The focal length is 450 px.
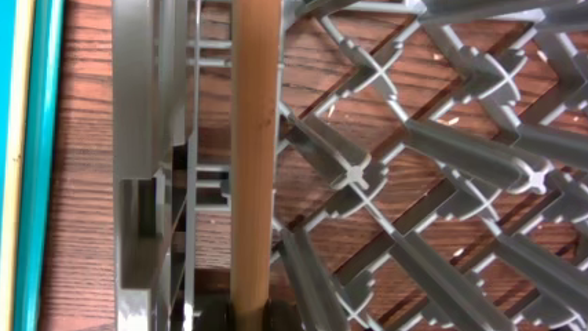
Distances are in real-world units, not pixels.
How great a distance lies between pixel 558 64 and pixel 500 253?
0.302 feet

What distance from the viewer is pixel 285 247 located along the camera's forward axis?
193 millimetres

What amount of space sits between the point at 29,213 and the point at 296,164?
126 mm

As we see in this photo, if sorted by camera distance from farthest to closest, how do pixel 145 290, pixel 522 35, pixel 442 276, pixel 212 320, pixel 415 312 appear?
1. pixel 415 312
2. pixel 522 35
3. pixel 442 276
4. pixel 145 290
5. pixel 212 320

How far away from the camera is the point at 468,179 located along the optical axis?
0.205 meters

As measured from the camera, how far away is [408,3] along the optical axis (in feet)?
0.625

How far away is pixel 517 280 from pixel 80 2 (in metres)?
0.253

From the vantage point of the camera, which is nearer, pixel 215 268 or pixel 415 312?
pixel 215 268

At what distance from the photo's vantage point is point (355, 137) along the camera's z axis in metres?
0.212

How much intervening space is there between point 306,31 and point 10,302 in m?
0.190

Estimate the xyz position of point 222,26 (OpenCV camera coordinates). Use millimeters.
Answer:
(-30, -58, 185)

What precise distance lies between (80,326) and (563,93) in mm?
259

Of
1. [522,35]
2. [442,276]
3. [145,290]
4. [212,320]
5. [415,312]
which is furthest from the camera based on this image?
[415,312]

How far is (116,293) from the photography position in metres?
0.112

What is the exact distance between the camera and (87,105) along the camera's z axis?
0.193m

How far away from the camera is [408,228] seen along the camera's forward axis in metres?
0.219

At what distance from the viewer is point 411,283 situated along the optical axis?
0.784 ft

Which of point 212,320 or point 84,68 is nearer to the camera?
point 212,320

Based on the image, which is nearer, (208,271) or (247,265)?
(247,265)

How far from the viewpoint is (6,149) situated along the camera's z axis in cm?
18.9

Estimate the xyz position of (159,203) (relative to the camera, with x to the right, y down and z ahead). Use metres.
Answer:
(-0.041, 0.011, 0.131)

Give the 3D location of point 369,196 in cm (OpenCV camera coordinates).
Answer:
(3.1, 1.3, 19.0)

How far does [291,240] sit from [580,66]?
0.488 ft
